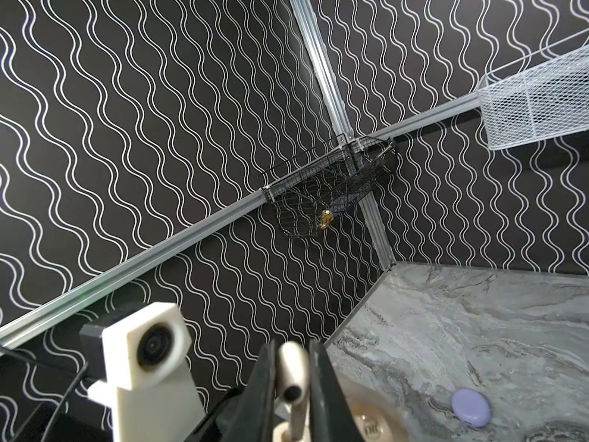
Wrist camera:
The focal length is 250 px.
[request] Check the photo: how much farther is the spot at 377,230 than the spot at 329,63?
[reply] 12.2 cm.
[request] Check the photo: how much farther is the spot at 216,28 than the spot at 285,365?
[reply] 47.4 cm.
[request] Check the photo: how much farther is the spot at 543,344 than the spot at 18,23?
[reply] 7.1 cm.
[request] Judging from the image, how far is the spot at 285,365 from the spot at 377,230?
[reply] 83.5 cm.
